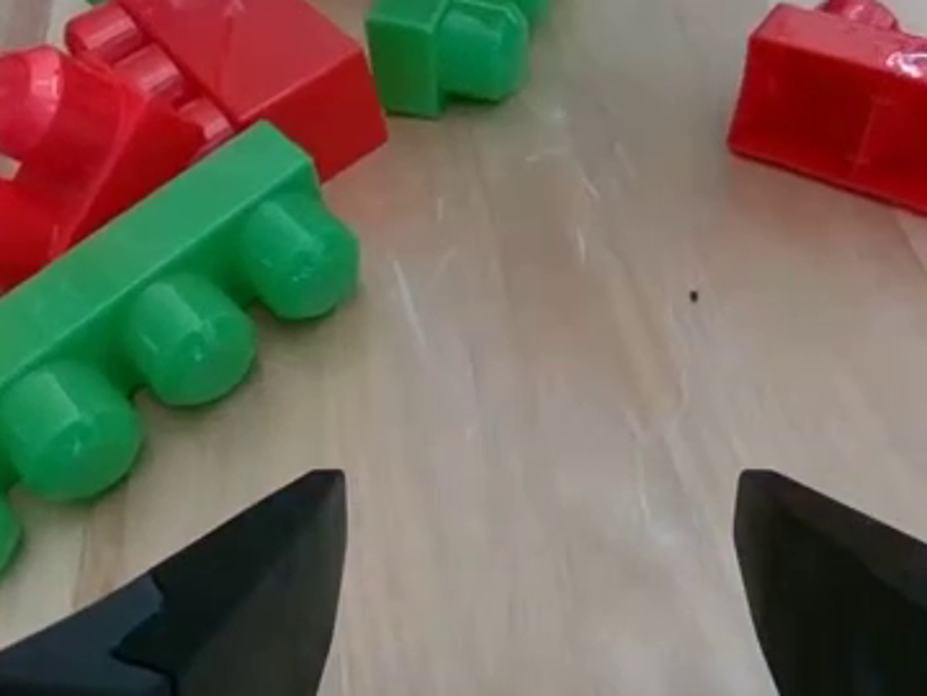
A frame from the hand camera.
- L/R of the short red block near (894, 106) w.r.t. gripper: right
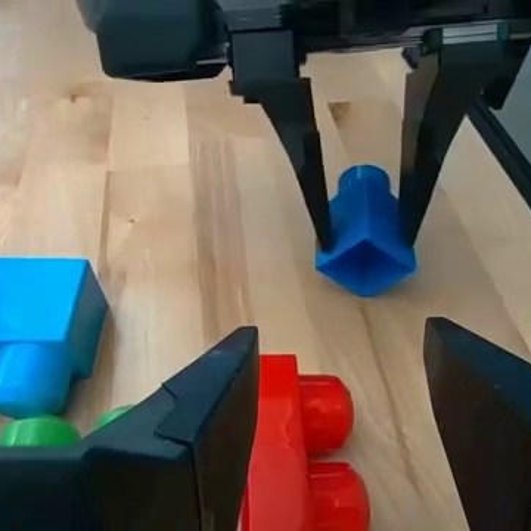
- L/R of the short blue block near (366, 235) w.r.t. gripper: right
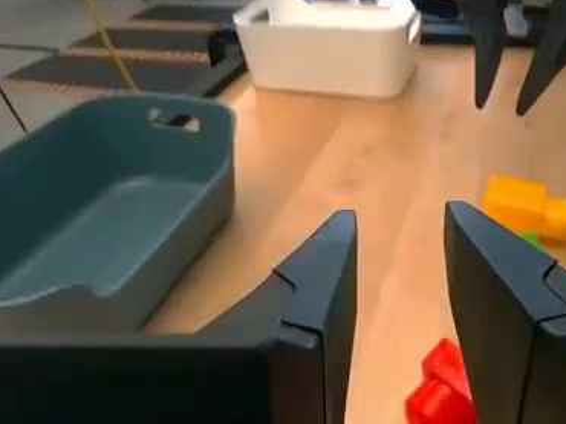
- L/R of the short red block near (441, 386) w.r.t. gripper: right
